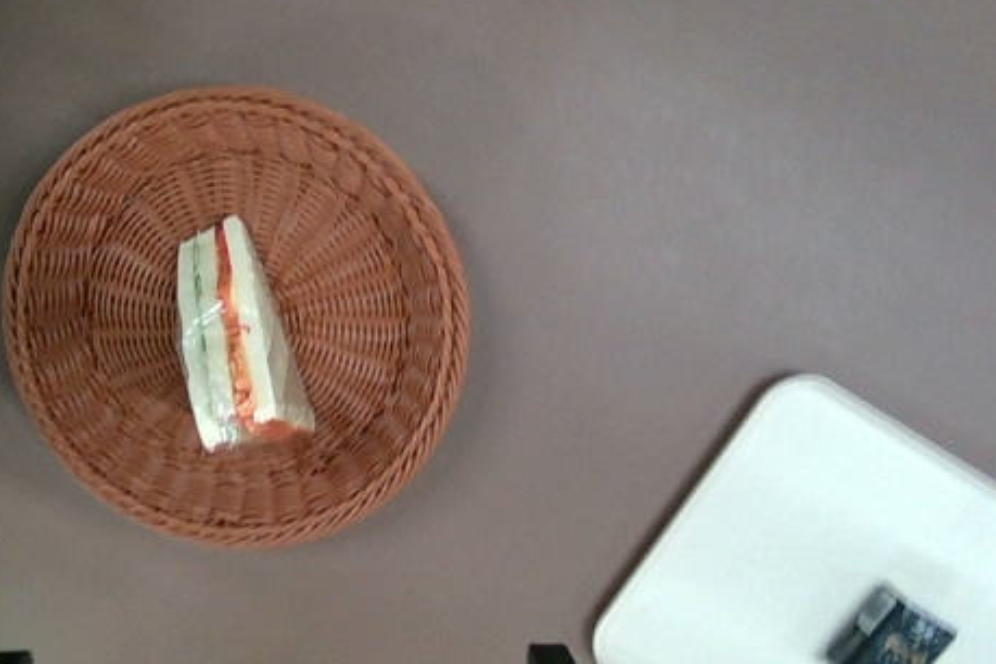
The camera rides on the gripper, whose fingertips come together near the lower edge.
The reddish-brown wicker basket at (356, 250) within 80 centimetres of the fingers' ends? Reply YES or NO.
YES.

